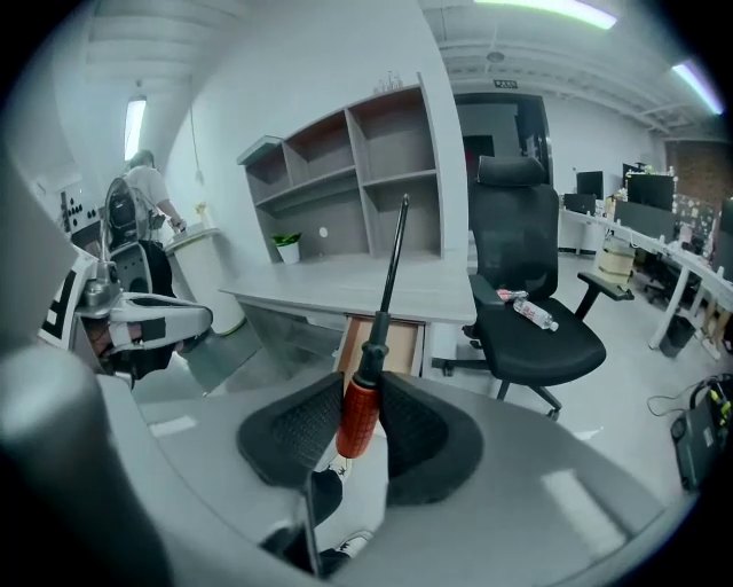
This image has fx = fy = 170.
**Seen from the camera, which is farther off, the screwdriver @ (356, 409) or the surface at (427, 248)?**
surface at (427, 248)

**Seen from the camera, which is farther off, the surface at (494, 226) or the surface at (347, 400)?**
surface at (494, 226)

**Seen from the camera, which is farther off, the surface at (302, 367) or the surface at (318, 167)?**
surface at (302, 367)

